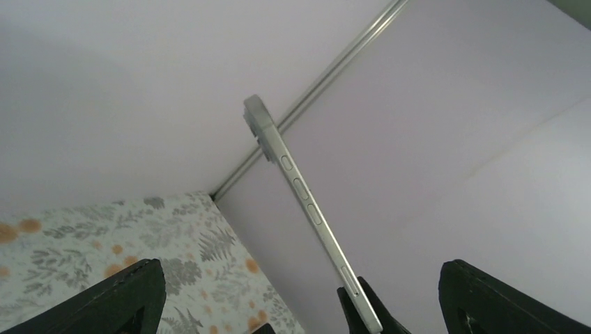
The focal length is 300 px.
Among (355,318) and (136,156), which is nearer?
(355,318)

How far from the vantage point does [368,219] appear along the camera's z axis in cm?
79.9

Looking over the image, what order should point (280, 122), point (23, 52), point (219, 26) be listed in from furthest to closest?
point (280, 122)
point (219, 26)
point (23, 52)

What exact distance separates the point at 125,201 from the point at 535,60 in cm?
95.6

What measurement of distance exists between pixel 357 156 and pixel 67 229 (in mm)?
651

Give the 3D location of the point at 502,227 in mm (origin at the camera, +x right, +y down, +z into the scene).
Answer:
(466, 140, 678)

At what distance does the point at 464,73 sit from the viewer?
2.299ft

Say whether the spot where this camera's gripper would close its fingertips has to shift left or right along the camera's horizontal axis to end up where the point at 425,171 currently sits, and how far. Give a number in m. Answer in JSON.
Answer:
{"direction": "right", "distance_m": 0.315}

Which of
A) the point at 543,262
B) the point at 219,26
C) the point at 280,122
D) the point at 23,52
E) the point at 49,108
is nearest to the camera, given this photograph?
the point at 23,52

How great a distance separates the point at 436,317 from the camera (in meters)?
0.738

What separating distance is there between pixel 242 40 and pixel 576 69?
2.233 ft

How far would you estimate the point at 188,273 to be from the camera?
0.666m

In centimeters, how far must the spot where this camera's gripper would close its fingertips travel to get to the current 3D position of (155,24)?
41.9

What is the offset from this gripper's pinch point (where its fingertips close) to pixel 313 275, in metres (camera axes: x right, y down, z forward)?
(0.045, 0.279, 0.763)

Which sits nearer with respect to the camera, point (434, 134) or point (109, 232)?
point (109, 232)

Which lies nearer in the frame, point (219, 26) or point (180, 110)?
point (219, 26)

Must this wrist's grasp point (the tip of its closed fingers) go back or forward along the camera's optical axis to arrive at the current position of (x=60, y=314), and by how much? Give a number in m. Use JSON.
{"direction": "back", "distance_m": 0.035}

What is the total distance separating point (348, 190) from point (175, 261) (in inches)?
18.09

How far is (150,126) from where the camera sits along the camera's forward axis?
546mm

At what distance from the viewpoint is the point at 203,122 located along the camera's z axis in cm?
64.6

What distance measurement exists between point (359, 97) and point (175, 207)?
56.1cm

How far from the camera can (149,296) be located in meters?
0.086

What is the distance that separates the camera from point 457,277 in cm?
8.3

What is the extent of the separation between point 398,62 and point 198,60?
0.502m

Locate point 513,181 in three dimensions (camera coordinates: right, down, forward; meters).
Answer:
(0.485, 0.035, 0.666)

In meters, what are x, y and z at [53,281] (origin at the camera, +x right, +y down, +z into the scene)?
(-0.383, 0.181, 0.469)

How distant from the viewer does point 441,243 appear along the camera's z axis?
2.395 ft
